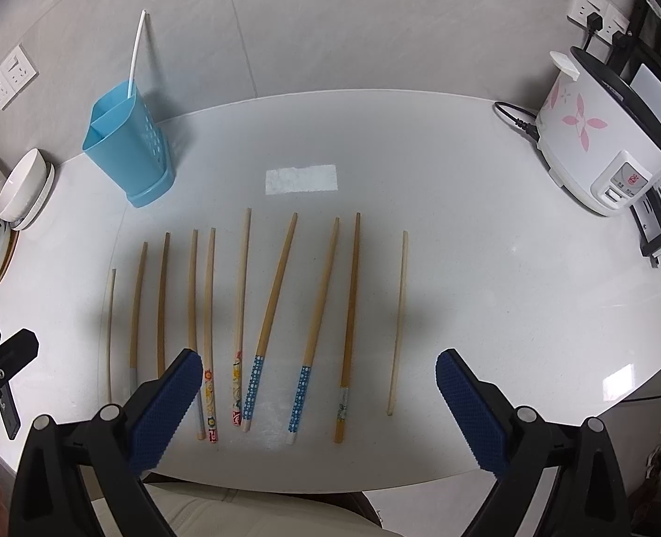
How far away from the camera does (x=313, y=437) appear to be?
0.238 meters

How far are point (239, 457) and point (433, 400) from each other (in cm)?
20.1

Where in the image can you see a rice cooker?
(604,138)

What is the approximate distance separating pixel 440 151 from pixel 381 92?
162mm

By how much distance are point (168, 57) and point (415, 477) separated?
2.142 ft

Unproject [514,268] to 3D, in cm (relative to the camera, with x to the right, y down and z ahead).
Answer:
(22.5, -0.1, 29.8)

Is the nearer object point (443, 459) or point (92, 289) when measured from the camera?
point (443, 459)

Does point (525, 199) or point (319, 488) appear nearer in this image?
point (319, 488)

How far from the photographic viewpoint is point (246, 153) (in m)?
0.381

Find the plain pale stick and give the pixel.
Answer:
(399, 324)

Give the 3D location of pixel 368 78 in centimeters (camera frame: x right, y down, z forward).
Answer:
(6.6, -32.0, 40.4)

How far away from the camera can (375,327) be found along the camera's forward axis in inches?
11.01

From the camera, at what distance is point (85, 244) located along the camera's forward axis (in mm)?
337

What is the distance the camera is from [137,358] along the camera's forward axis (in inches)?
10.57

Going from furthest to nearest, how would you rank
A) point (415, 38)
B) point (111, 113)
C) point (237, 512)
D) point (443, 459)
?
point (415, 38)
point (111, 113)
point (443, 459)
point (237, 512)

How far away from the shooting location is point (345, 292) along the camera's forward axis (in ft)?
0.969

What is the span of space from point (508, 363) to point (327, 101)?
458 mm

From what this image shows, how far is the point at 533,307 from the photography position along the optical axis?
10.97 inches

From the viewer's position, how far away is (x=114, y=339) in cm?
27.7
